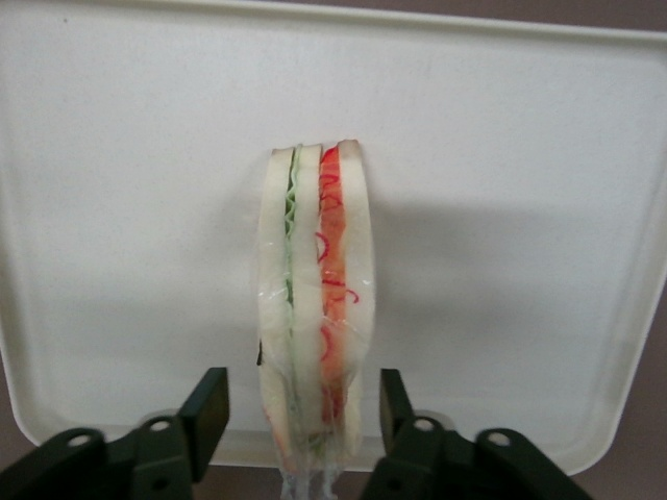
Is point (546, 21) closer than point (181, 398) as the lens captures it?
Yes

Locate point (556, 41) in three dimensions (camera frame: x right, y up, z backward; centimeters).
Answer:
(10.8, 10.5, -19.7)

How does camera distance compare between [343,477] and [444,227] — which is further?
[343,477]

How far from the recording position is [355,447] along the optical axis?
6.41 inches

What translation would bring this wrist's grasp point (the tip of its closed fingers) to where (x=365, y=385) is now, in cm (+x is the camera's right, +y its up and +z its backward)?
(3.0, -3.0, -9.1)

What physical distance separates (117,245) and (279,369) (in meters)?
0.13

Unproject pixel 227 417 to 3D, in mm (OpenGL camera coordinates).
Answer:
(-42, -63, -156)

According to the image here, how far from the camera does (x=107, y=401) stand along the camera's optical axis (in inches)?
10.04

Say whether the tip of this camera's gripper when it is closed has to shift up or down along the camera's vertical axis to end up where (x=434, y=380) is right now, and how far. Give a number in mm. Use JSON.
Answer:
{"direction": "down", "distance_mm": 26}

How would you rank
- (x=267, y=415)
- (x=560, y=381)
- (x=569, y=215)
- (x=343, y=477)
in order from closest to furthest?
(x=267, y=415)
(x=569, y=215)
(x=560, y=381)
(x=343, y=477)

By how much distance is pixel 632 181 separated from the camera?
21.8 centimetres

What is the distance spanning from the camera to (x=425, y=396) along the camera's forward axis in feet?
0.84

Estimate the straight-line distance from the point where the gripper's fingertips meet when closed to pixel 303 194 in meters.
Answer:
0.08

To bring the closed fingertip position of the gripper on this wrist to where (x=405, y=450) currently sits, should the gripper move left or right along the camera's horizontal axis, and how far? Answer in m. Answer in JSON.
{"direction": "right", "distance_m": 0.030}

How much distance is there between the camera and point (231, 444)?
10.41 inches

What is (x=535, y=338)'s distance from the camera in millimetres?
245

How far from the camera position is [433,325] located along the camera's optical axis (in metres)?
0.24

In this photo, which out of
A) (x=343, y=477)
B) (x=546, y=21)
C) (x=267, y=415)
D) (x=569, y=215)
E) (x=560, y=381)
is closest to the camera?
(x=267, y=415)

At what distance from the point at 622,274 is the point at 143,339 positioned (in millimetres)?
286

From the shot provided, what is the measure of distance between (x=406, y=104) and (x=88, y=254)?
19.3 centimetres

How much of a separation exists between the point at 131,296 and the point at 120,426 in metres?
0.09

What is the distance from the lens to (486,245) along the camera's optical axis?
0.23 m

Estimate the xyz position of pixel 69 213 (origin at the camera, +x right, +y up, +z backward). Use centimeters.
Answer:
(-14.6, 2.3, -22.0)

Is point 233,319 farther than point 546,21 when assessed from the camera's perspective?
Yes

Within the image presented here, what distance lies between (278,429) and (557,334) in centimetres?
18.1

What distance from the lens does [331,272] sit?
162mm

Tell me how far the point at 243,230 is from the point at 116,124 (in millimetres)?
84
